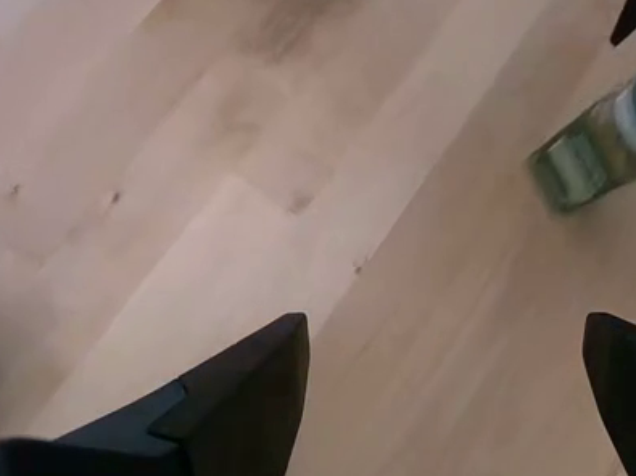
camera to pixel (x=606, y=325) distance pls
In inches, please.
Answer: It's about 3.6in away.
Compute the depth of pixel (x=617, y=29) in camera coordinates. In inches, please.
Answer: About 7.9in from the camera.
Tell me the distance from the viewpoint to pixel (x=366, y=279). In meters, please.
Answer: Its depth is about 0.297m.
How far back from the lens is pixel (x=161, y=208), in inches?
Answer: Roughly 11.9in.
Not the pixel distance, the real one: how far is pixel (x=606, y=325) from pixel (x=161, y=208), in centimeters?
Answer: I'd say 25.4cm.
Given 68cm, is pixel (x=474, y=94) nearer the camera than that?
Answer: Yes
